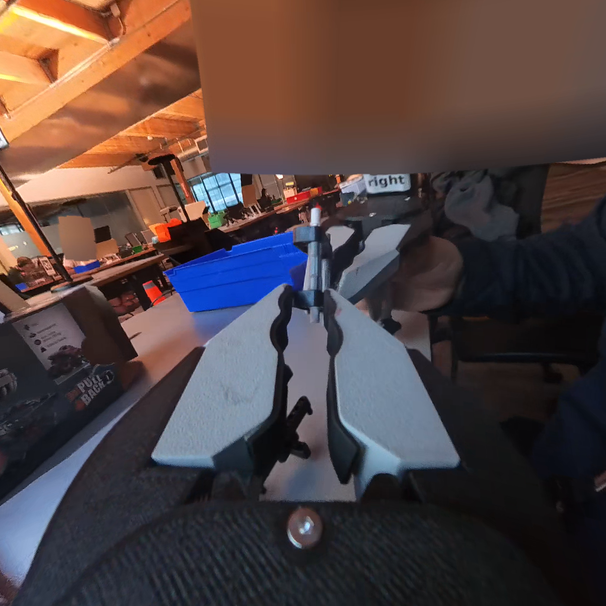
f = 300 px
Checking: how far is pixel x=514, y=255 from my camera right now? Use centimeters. 31 centimeters.
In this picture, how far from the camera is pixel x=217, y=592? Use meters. 0.04 meters.
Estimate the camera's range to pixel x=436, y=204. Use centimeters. 123 centimeters.
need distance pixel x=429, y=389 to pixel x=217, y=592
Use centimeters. 6 centimeters.
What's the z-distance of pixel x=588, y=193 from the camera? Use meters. 3.24 meters.
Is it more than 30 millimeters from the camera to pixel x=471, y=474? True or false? True.
